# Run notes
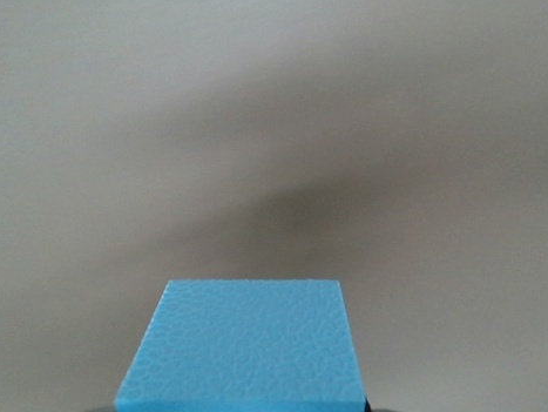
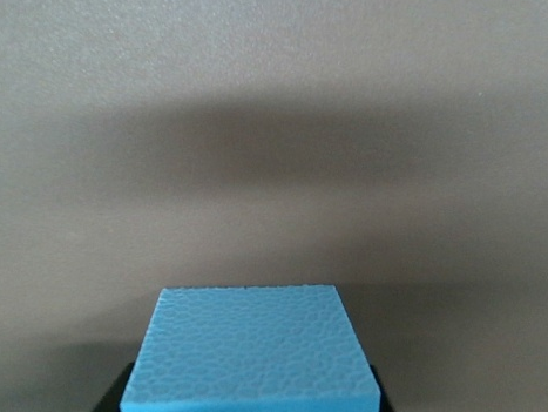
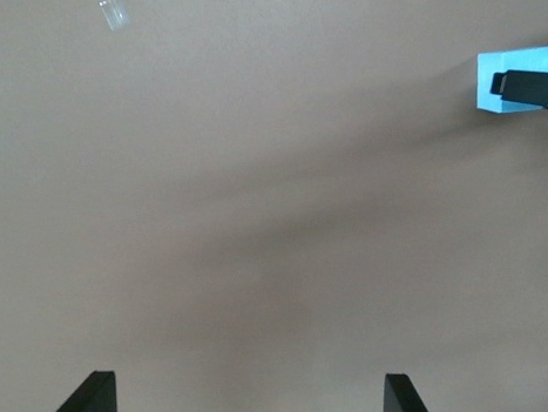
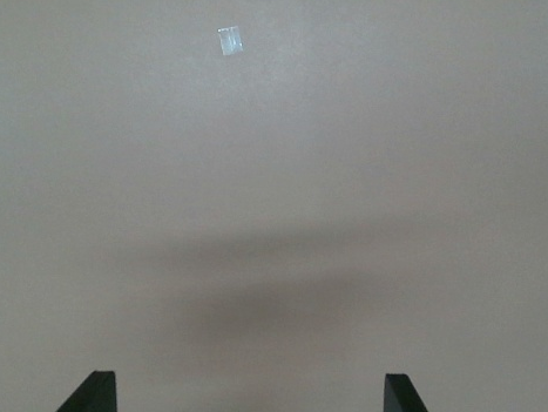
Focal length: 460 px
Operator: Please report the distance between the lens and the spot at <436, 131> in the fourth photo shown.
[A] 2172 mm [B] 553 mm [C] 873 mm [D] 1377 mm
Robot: [B]
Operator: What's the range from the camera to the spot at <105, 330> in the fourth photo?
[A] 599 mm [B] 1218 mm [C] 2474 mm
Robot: [A]
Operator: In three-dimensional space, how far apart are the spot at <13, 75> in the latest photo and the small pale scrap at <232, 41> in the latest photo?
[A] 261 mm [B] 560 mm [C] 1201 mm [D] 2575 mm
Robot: [A]
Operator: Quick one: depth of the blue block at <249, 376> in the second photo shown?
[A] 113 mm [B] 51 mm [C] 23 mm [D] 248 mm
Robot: [A]
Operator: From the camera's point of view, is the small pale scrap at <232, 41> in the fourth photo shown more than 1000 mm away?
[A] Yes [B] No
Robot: [B]
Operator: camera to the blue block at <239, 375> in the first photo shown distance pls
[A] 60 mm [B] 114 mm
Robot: [B]
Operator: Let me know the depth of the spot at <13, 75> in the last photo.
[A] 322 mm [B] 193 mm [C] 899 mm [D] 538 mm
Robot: [D]
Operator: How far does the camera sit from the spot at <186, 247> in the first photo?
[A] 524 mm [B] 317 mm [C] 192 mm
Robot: [B]
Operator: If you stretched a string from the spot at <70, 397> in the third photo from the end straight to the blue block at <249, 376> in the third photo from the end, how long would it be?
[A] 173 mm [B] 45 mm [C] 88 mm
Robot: [C]
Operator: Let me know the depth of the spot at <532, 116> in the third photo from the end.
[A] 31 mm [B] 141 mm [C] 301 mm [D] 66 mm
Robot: [B]
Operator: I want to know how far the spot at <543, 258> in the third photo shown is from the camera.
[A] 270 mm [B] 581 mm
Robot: [B]
